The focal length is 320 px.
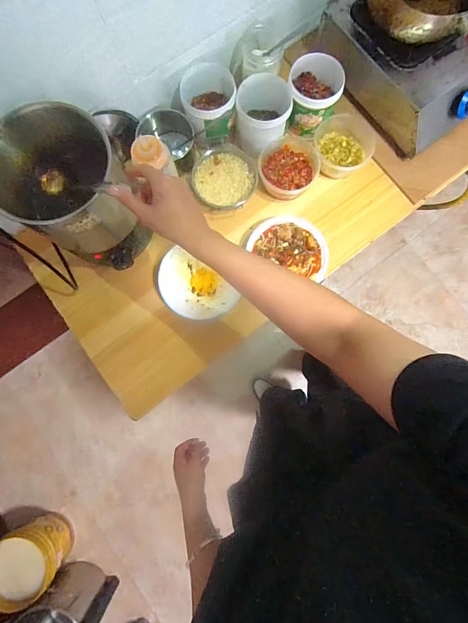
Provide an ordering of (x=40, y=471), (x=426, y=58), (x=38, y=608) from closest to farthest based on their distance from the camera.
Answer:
(x=426, y=58)
(x=38, y=608)
(x=40, y=471)

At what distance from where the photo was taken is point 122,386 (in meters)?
0.697

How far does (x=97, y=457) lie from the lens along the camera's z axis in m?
1.397

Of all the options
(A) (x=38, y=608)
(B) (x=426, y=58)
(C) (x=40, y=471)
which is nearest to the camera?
(B) (x=426, y=58)

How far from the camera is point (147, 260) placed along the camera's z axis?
2.416 ft

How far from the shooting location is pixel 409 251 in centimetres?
143.6

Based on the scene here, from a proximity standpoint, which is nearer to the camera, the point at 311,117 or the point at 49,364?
the point at 311,117

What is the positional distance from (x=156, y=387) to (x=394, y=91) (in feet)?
2.587

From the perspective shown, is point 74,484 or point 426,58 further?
point 74,484

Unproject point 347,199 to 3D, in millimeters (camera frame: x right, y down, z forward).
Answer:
(264, -263, 735)

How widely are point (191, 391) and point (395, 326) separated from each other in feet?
3.118

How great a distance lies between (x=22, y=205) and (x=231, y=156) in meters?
0.421

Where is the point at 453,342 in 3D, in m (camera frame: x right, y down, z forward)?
(0.964, 0.133, 1.386)

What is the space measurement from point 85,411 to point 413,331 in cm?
146.9

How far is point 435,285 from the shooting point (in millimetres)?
1416

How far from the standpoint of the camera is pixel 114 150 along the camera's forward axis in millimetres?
727

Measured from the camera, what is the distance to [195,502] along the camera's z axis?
0.549 meters

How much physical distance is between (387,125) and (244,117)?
1.090ft

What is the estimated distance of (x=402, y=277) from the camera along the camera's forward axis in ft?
4.678

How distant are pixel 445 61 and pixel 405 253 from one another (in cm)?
90.9

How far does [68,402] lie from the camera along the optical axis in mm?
1399

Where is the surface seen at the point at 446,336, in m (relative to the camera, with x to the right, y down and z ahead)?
(0.942, 0.110, 1.397)

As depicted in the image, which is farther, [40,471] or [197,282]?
[40,471]
